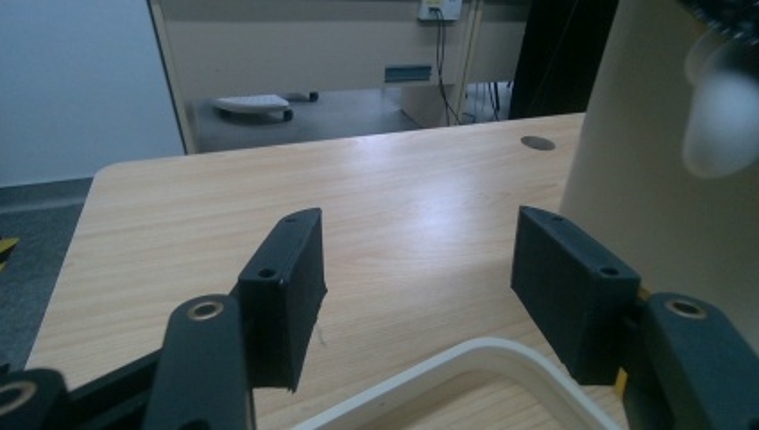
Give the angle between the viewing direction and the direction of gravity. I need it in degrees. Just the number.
56
